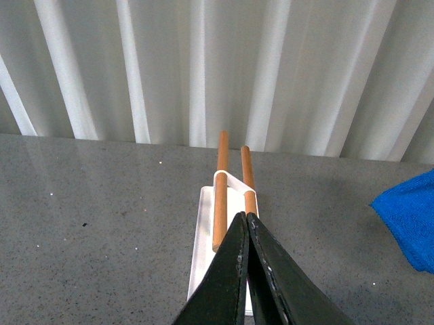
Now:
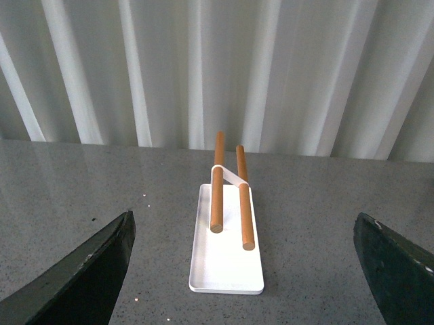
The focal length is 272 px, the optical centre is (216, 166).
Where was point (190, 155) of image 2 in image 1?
[190, 153]
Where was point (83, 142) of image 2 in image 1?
[76, 137]
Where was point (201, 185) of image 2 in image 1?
[202, 188]
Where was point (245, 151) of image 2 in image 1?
[250, 151]
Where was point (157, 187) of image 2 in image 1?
[155, 188]
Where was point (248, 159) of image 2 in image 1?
[253, 159]
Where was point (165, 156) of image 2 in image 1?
[164, 154]
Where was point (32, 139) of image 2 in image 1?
[23, 133]
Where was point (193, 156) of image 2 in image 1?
[194, 154]
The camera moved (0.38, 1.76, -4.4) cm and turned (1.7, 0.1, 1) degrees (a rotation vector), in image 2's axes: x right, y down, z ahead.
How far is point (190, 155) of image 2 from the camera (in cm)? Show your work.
Match in image 1: (190, 153)
Lens distortion: small
Without the rotation = (190, 153) rotated by (-1.7, -0.1, -1) degrees = (189, 162)
Shift in y = 162 - 155 = 7 px, too small to triangulate
Depth ~ 71.0 cm
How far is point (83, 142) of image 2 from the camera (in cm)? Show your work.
Match in image 1: (76, 137)
Lens distortion: small
Without the rotation = (76, 137) rotated by (-1.7, -0.1, -1) degrees = (75, 148)
Shift in x = 75 - 83 = -8 px, too small to triangulate
Depth ~ 75.0 cm
